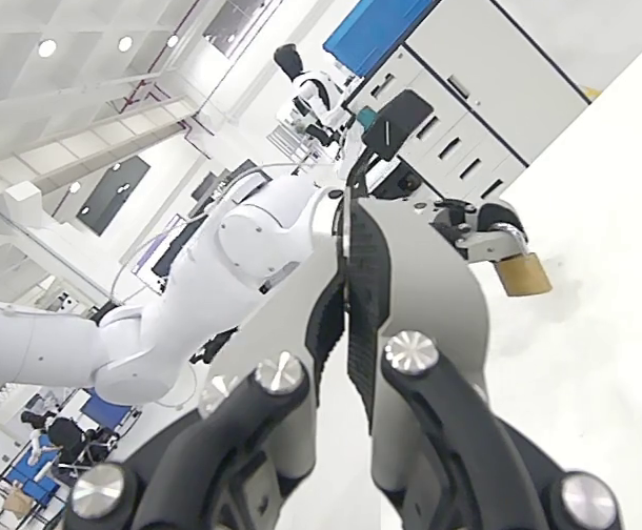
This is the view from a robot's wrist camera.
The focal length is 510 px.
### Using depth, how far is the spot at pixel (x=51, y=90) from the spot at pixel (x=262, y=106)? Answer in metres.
2.375 metres

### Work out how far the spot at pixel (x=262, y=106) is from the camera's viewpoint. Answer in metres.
6.029 metres

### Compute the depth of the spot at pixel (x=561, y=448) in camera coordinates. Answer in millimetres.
326 millimetres

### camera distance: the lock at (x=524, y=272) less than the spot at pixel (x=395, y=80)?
Yes

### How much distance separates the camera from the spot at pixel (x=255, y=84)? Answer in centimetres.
598.5 centimetres

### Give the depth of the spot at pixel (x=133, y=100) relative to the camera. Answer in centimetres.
620.1 centimetres

